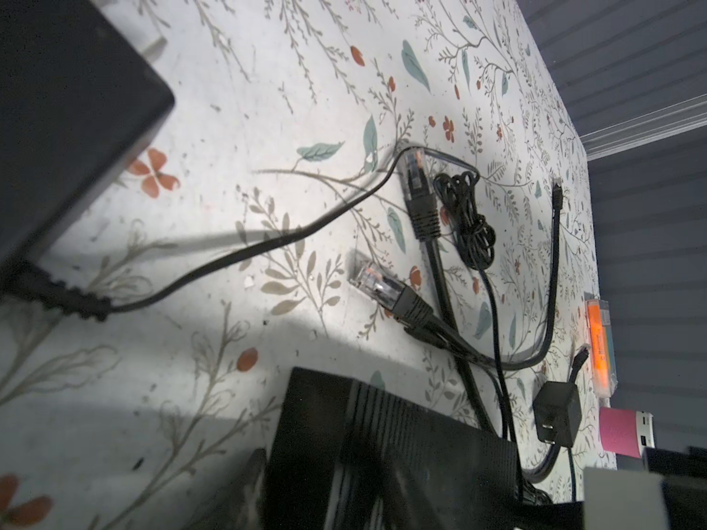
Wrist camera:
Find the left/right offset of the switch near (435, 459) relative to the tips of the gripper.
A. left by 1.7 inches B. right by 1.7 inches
B.
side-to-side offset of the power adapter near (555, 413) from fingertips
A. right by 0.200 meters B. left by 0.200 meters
A.
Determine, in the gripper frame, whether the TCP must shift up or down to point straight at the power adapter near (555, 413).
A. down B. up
A.
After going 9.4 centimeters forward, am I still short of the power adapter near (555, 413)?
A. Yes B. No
A.
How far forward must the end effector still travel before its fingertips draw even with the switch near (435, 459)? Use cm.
1.7 centimeters
